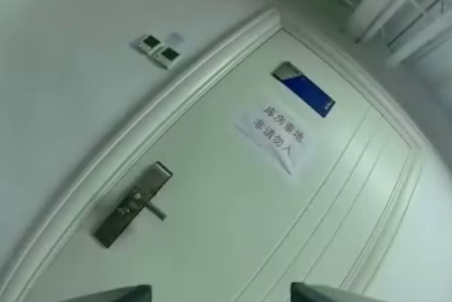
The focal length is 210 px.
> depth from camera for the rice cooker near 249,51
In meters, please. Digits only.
not visible
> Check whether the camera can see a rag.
nope
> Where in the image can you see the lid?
not in frame
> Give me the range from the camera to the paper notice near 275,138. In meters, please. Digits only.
0.772
